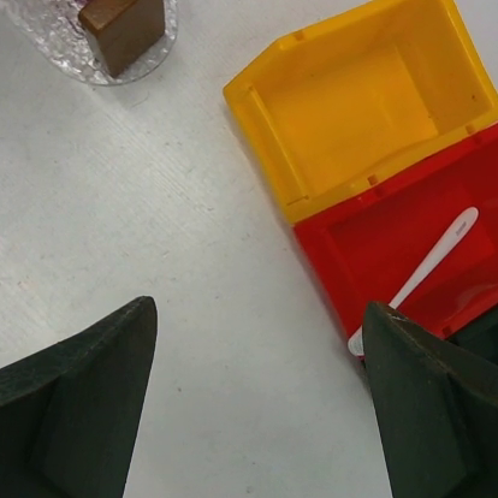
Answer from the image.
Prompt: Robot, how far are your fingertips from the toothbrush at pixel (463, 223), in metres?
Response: 0.319

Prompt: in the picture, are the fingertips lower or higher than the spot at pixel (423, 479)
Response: higher

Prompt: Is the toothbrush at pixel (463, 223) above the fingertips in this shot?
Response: yes

